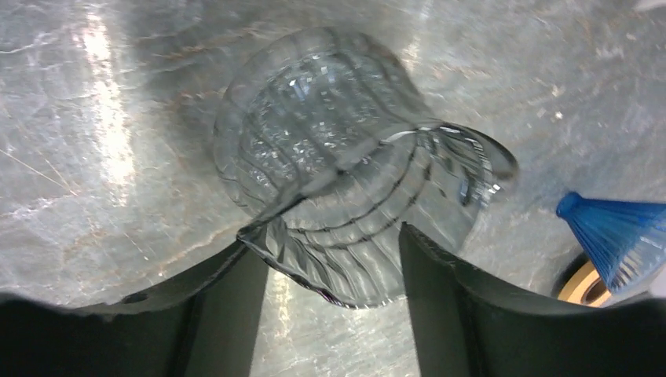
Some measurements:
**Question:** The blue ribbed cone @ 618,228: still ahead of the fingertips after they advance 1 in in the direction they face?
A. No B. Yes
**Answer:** B

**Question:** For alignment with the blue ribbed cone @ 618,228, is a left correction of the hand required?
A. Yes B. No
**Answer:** B

